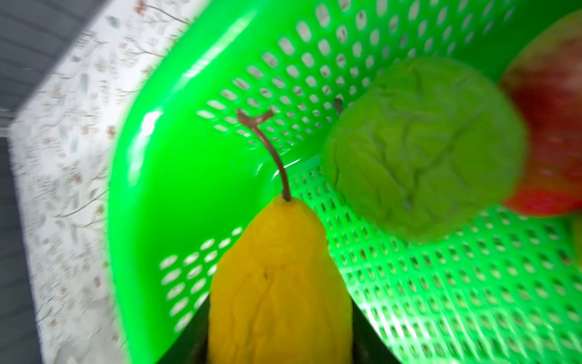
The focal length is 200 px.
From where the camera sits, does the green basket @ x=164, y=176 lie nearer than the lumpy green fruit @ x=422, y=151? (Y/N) N.
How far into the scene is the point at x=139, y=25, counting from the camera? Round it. 24 cm.
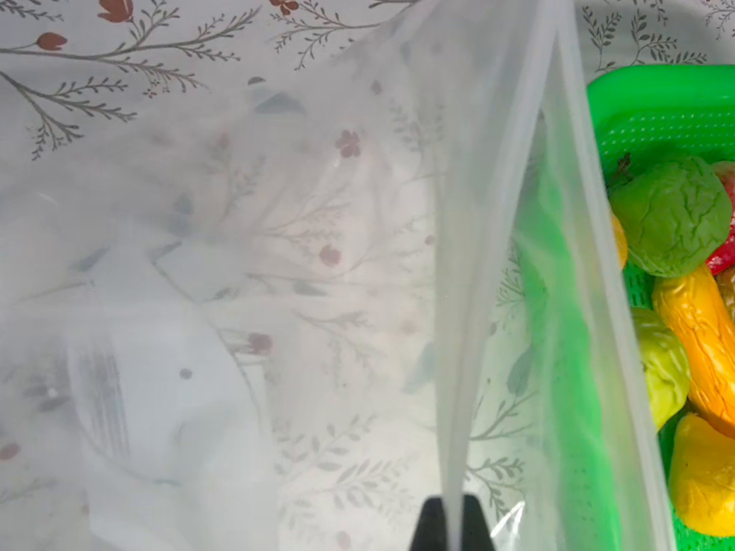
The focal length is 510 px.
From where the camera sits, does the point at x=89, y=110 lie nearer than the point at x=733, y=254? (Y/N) Y.
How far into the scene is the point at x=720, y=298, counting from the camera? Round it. 29 cm.
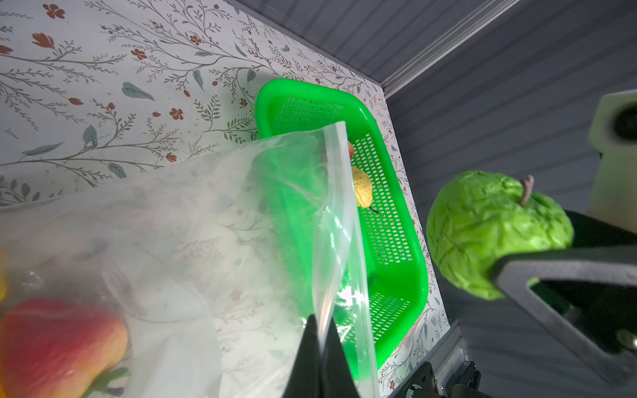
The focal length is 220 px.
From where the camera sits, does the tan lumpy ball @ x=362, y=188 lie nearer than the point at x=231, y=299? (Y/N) N.
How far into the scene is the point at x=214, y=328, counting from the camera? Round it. 26 cm.
